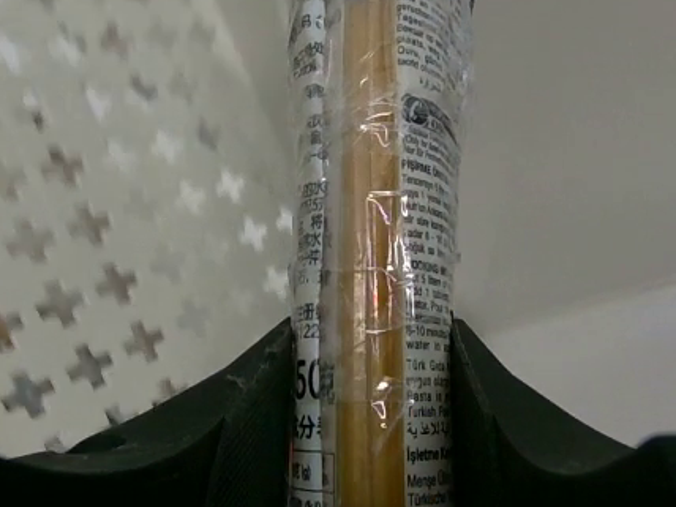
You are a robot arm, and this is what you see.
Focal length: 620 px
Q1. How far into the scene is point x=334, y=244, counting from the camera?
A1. The estimated depth of point x=334, y=244 from the camera is 0.121 m.

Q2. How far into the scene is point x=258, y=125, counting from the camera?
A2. The estimated depth of point x=258, y=125 from the camera is 0.297 m.

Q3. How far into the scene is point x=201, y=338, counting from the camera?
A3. The estimated depth of point x=201, y=338 from the camera is 0.249 m.

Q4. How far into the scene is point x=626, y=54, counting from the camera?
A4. The estimated depth of point x=626, y=54 from the camera is 0.432 m.

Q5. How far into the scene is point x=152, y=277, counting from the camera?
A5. The estimated depth of point x=152, y=277 from the camera is 0.248 m.

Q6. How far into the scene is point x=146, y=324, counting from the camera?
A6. The estimated depth of point x=146, y=324 from the camera is 0.242 m.

